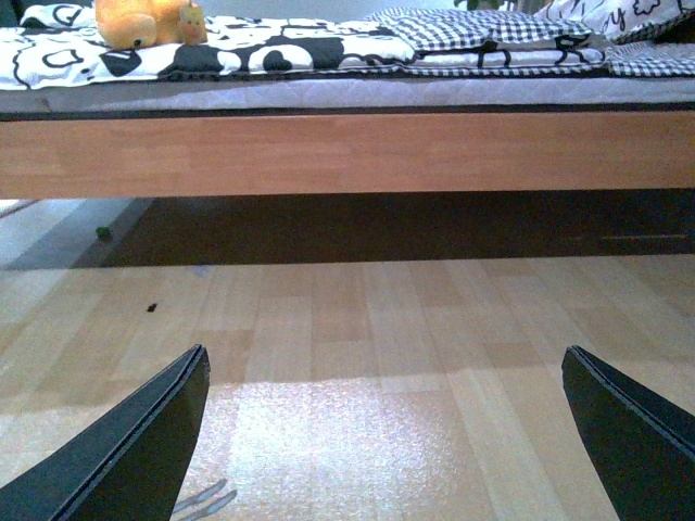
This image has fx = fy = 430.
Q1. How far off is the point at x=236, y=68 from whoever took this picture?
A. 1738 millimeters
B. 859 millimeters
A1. B

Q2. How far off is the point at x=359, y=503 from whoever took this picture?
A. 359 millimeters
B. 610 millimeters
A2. B

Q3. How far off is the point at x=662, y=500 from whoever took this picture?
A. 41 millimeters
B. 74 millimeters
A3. B

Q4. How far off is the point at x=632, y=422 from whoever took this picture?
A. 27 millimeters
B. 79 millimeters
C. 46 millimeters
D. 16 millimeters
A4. B

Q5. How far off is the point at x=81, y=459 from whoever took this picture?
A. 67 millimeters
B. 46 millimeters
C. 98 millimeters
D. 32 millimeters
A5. A

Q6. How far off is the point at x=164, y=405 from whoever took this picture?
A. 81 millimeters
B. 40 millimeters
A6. A

